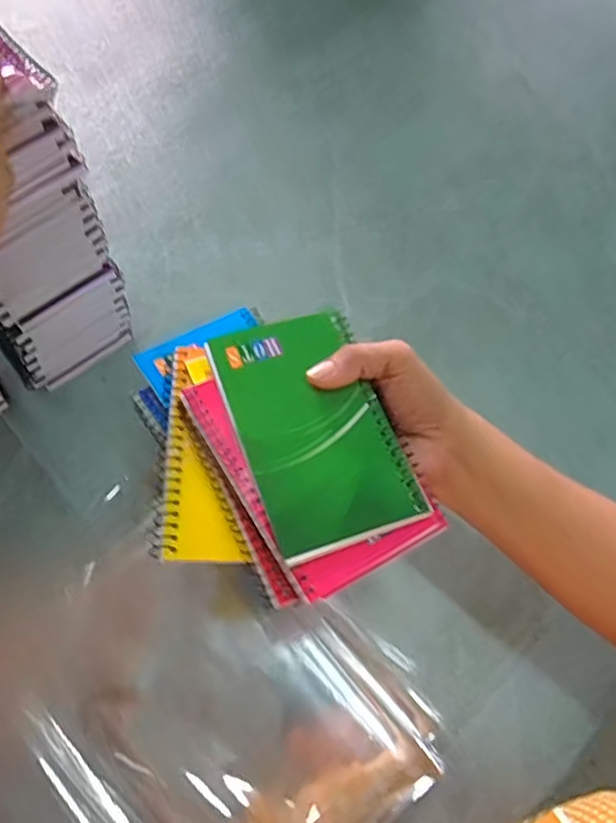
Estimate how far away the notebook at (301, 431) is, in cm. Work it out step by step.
Edges: (277, 322), (359, 542)
Physical size ≈ 12.4 cm
Apparent size = sqrt((359 - 277)^2 + (542 - 322)^2) = 235 px
Focal length ≈ 630 px
Distance from the camera = focal length * physical size / apparent size = 630 * 12.4 / 235 = 33.2 cm
